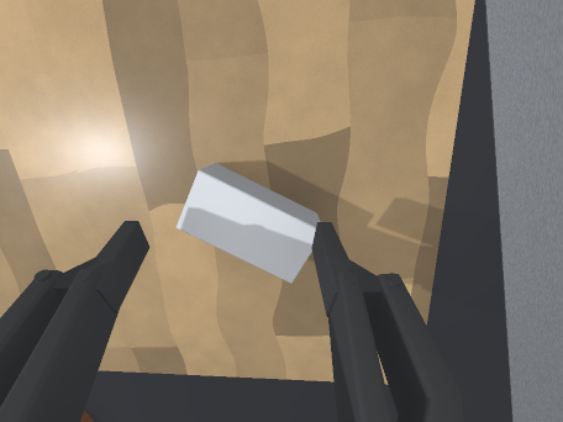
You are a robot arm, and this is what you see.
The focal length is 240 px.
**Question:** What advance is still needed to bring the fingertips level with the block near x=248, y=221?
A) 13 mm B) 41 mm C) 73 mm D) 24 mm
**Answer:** A

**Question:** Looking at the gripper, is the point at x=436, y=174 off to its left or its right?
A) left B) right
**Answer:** B

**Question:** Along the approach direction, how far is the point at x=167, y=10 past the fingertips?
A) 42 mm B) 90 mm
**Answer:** B

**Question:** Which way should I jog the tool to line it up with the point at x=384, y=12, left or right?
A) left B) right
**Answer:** B

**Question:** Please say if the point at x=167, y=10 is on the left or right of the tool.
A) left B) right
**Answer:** A

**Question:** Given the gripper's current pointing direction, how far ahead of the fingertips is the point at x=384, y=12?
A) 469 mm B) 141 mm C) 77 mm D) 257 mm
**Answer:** C

